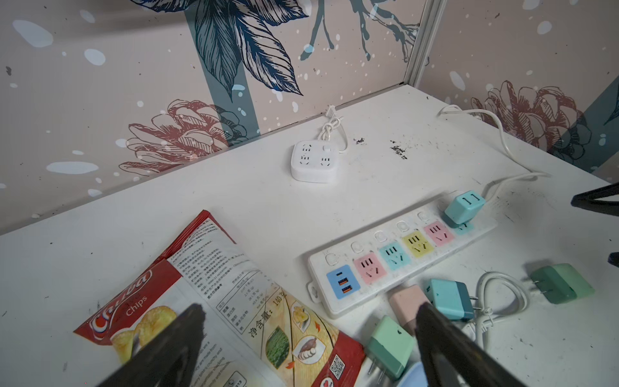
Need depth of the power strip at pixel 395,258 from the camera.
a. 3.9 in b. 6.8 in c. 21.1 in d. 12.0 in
d

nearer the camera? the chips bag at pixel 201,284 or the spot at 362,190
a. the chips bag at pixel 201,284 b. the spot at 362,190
a

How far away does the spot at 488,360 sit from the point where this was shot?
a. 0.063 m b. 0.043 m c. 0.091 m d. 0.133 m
a

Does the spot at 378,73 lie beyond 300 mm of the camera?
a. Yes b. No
a

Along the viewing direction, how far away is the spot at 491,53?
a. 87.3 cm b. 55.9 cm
b

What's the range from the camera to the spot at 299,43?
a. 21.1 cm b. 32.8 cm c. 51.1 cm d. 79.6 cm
c

